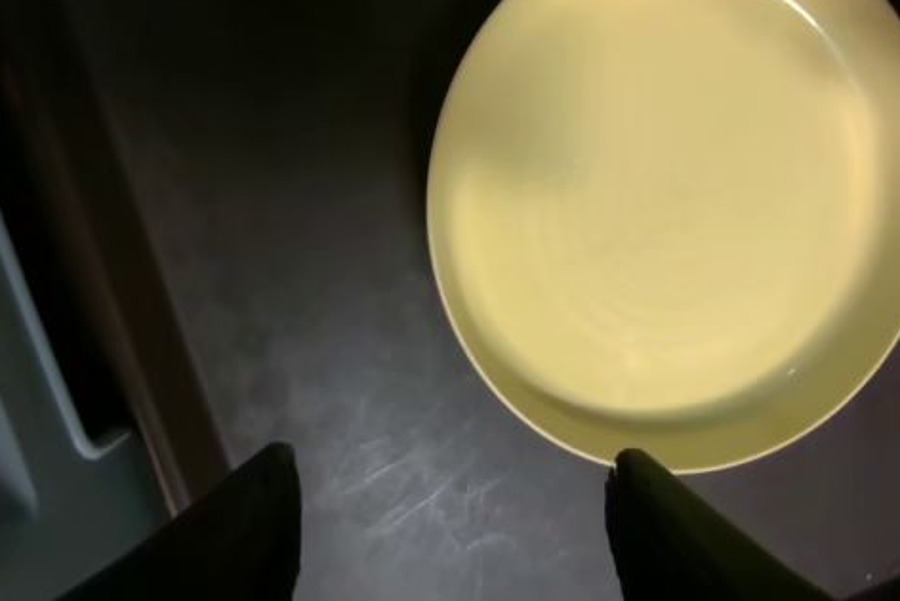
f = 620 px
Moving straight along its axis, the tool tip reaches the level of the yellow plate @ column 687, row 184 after 14 centimetres.
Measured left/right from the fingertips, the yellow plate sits 8 centimetres to the right.
